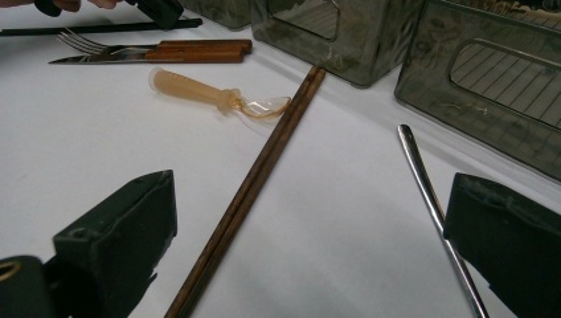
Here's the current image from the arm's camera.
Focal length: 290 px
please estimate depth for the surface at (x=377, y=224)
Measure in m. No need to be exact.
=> The surface at (x=377, y=224) lies at roughly 0.16 metres from the camera.
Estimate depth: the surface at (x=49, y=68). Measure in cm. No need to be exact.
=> The depth of the surface at (x=49, y=68) is 29 centimetres.
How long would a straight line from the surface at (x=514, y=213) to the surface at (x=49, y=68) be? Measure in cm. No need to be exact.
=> The segment joining the surface at (x=514, y=213) and the surface at (x=49, y=68) has a length of 39 centimetres.
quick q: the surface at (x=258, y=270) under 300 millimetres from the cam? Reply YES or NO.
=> YES
